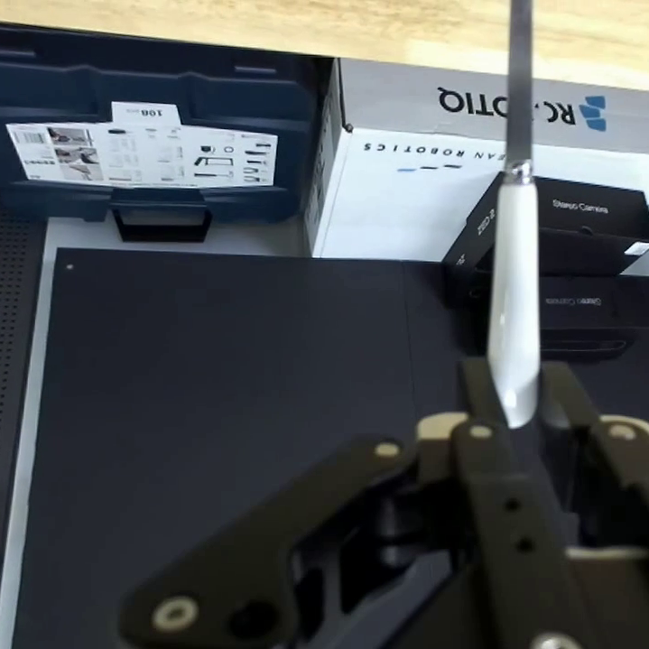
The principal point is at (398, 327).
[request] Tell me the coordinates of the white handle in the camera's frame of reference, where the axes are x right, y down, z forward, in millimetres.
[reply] 28, 3, 159
